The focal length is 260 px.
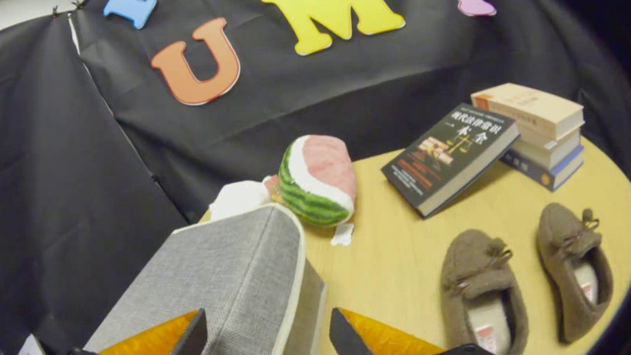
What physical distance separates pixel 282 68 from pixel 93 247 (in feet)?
3.238

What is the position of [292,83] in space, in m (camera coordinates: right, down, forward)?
(-0.059, -0.333, 0.734)

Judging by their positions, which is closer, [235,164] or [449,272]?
[449,272]

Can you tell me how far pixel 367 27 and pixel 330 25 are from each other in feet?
0.350

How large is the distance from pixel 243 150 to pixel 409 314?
0.767m

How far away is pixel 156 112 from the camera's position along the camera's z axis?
0.813 metres

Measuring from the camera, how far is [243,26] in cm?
65.5

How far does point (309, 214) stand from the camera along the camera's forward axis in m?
0.462

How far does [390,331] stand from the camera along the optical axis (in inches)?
4.08

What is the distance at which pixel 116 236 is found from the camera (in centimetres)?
72.7

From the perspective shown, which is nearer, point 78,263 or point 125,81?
point 78,263

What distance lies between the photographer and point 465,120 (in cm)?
46.5

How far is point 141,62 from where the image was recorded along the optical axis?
2.395 ft

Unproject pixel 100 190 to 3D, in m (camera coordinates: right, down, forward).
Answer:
(-0.806, 0.039, 0.712)

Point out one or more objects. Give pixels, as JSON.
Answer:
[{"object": "books", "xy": [533, 135]}]

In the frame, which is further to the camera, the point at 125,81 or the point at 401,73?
the point at 125,81

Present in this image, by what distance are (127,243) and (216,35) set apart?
943 millimetres

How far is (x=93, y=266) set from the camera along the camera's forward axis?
61.0 cm
